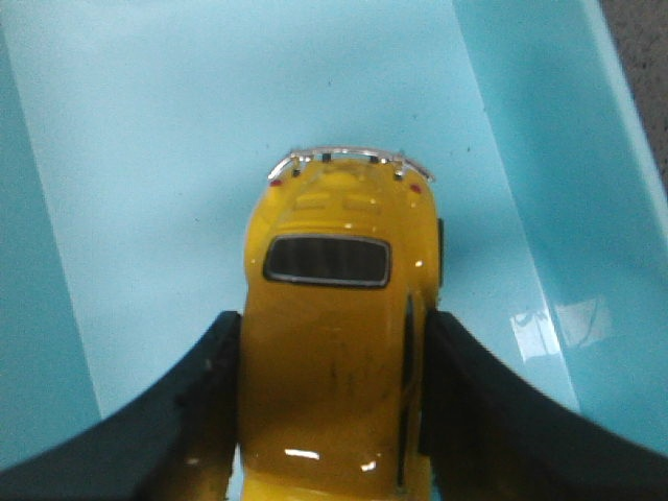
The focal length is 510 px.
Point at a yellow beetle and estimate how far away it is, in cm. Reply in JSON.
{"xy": [341, 261], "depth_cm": 9.8}
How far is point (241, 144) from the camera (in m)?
0.243
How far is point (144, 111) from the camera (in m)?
0.248
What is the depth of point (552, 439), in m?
0.064
